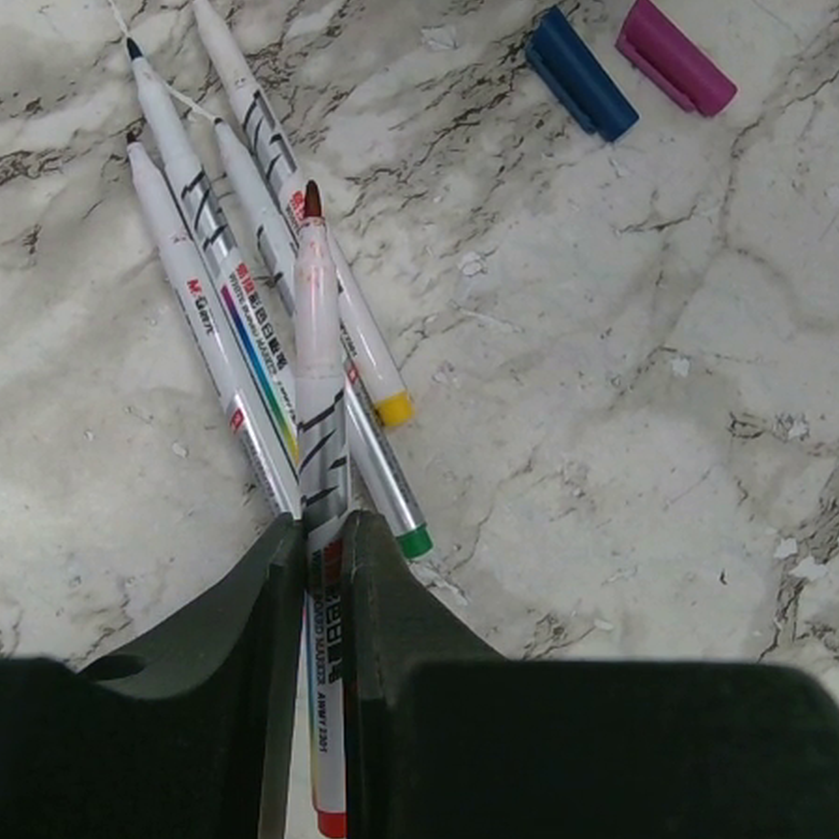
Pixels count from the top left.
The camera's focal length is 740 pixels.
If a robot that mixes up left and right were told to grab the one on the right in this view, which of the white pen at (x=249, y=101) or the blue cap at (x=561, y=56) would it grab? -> The white pen
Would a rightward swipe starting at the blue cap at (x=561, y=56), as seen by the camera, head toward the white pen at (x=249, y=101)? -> No
